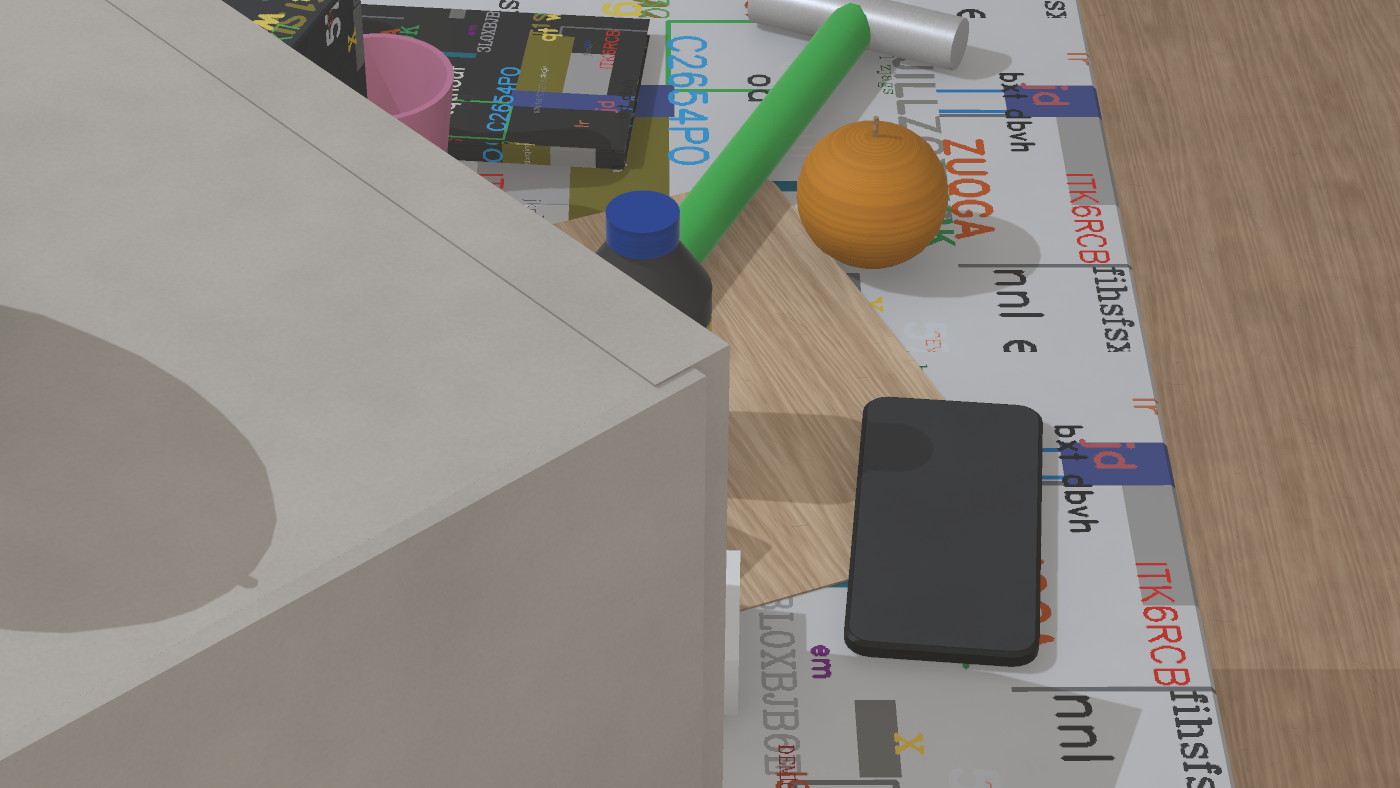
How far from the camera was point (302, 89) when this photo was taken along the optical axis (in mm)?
625

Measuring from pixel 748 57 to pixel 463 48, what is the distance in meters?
0.144

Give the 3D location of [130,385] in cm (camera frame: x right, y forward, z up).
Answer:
(-9.9, 55.1, 0.1)

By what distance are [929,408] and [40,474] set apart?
860mm

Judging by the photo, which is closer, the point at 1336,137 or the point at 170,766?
the point at 170,766

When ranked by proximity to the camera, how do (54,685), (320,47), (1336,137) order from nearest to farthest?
1. (54,685)
2. (320,47)
3. (1336,137)

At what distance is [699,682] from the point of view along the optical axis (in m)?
0.599

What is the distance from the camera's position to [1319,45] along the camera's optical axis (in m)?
2.897

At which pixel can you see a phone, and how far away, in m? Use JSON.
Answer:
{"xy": [947, 533], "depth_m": 1.302}

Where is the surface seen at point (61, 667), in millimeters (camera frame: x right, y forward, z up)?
(-100, 495, -43)

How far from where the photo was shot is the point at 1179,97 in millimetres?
2827

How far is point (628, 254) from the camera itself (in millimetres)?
1276

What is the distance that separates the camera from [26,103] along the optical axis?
0.621 m

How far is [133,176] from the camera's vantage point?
60.2 centimetres

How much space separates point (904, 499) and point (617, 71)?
350mm

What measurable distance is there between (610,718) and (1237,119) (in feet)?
7.509

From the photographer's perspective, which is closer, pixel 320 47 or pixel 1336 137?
pixel 320 47

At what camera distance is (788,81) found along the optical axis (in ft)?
5.048
